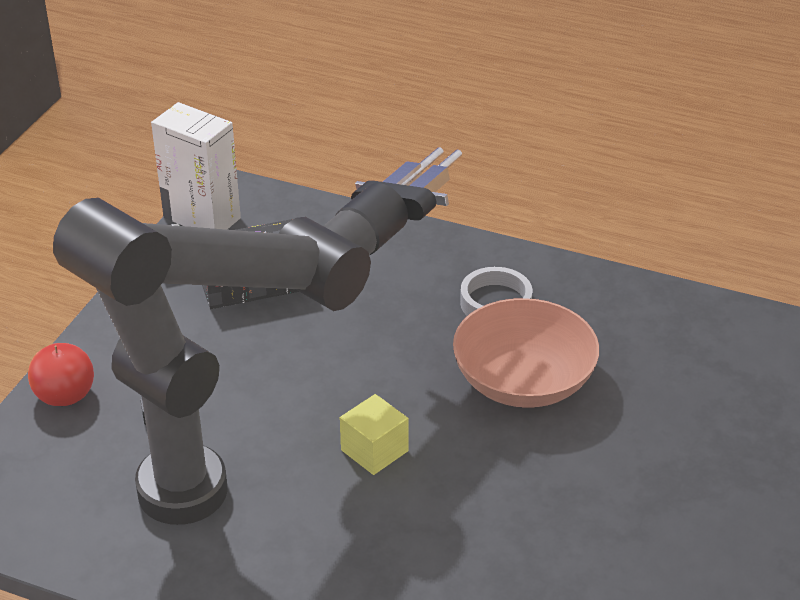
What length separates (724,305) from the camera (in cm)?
202.9

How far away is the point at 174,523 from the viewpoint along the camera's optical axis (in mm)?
1735

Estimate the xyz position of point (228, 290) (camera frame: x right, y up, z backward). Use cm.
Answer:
(-22.4, 1.2, -201.5)

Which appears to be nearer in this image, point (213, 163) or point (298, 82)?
point (213, 163)

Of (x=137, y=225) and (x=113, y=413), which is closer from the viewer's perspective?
(x=137, y=225)

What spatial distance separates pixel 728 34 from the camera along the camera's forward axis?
389.8cm

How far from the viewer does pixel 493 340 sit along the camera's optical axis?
1951 mm

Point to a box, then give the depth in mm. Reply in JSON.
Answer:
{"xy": [196, 168], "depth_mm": 2076}

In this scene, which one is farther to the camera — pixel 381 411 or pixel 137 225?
pixel 381 411

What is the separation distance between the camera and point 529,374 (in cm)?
192.3

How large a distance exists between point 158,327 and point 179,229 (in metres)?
0.102

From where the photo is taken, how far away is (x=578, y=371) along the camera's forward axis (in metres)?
1.904

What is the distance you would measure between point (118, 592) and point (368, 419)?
34.3 cm

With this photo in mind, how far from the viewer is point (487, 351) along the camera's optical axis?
1.943 meters

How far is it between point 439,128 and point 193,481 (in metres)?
1.972

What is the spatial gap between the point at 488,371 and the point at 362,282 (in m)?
0.269

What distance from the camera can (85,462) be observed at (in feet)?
5.958

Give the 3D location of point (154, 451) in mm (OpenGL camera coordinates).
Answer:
(-271, -167, -1703)
